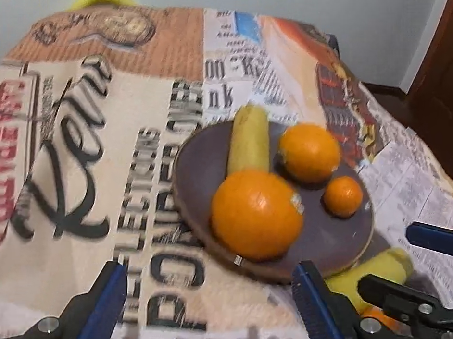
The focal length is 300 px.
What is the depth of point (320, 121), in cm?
37.1
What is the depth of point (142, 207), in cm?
24.1
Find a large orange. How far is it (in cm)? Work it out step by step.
Pixel: (310, 152)
Edges: (283, 133), (333, 171)
Size in pixels = √((333 - 283)² + (171 - 133)²) = 63 px
Real size ≈ 6.0 cm
Depth = focal length · real size / size in pixels = 300 · 6.0 / 63 = 28.6 cm
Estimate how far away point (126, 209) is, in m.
0.237
